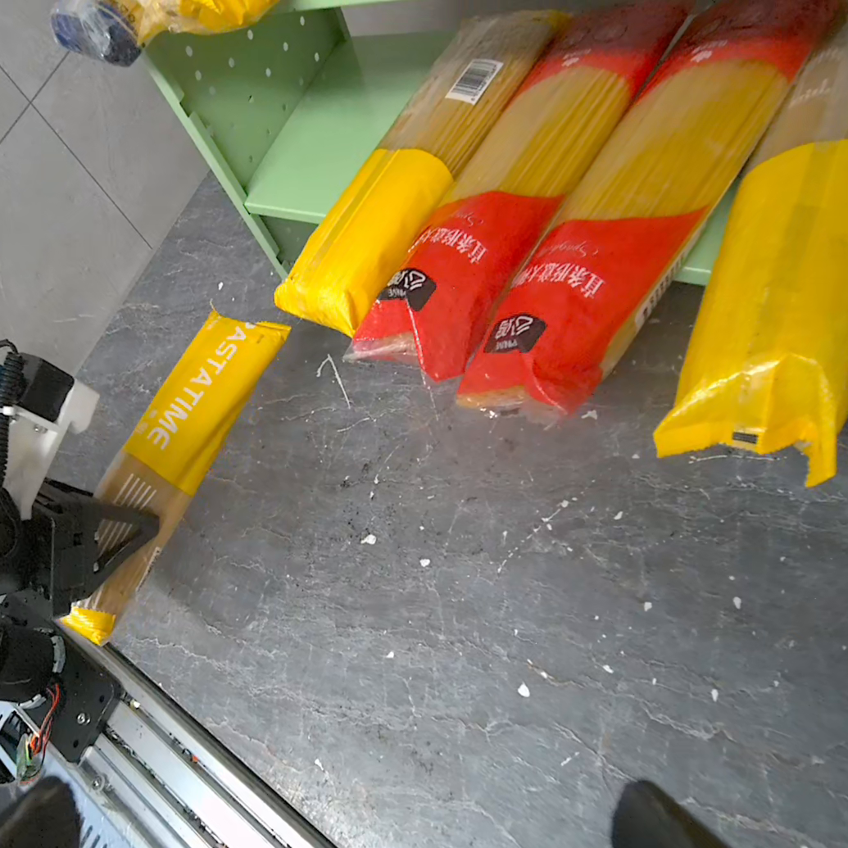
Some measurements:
Taken left-right from the claw, the yellow bag at (155, 476) is located 6.2 inches left.
The approach depth from the fingertips to the yellow bag at (155, 476) is about 12.8 inches.
